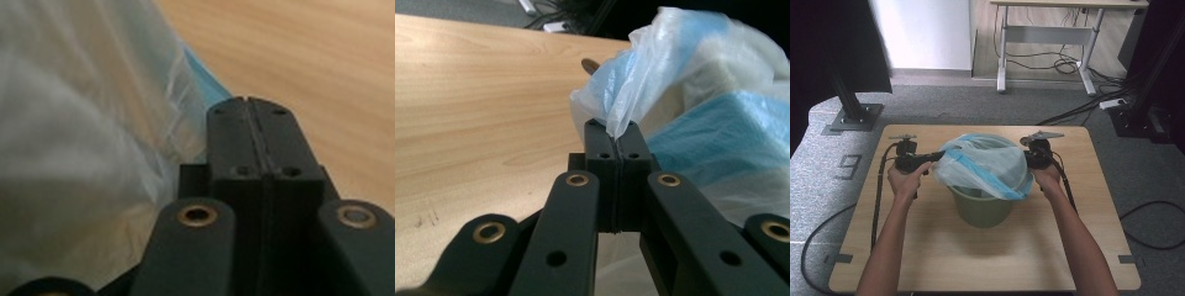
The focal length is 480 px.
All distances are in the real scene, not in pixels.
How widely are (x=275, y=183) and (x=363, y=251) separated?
2.0 centimetres

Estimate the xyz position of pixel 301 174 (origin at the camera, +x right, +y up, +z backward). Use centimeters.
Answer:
(1.8, -0.4, -8.3)

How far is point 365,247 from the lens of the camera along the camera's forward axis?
6.6 centimetres

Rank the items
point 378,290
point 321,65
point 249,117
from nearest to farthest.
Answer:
1. point 378,290
2. point 249,117
3. point 321,65

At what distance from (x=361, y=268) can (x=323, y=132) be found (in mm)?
204

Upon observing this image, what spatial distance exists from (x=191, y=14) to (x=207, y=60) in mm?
53

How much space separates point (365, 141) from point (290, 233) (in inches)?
7.20

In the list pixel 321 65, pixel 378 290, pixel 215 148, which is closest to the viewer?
pixel 378 290

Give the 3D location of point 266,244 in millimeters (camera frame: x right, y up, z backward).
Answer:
(12, -16, -83)

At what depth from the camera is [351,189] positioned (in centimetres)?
23.4

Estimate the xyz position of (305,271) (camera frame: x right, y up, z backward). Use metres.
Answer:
(0.019, -0.021, -0.083)

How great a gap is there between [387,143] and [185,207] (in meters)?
0.200

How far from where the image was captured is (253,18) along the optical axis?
1.081 ft

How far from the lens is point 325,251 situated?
71 millimetres

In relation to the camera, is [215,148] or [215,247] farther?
[215,148]

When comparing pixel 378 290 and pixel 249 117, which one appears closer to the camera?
pixel 378 290

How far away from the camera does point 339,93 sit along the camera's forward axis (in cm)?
27.3

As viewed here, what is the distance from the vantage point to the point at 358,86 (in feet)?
0.895

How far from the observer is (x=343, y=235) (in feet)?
0.227

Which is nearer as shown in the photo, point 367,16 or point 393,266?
point 393,266

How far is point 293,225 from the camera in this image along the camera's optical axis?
82 millimetres

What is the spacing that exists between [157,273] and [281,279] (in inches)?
1.24

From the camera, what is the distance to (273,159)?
8.9 cm
